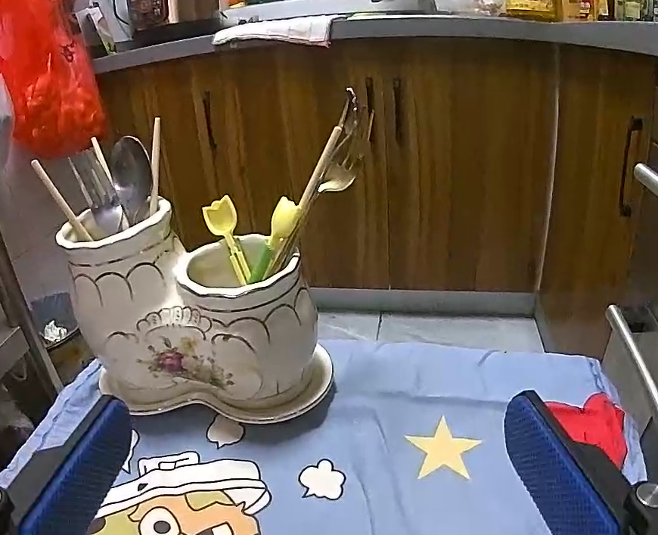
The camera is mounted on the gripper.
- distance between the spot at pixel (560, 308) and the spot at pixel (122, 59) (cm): 123.5
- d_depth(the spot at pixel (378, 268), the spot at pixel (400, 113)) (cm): 21.3
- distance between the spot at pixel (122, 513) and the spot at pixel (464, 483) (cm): 22.3
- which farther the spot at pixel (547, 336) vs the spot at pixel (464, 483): spot at pixel (547, 336)
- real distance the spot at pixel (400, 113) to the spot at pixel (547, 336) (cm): 64.9
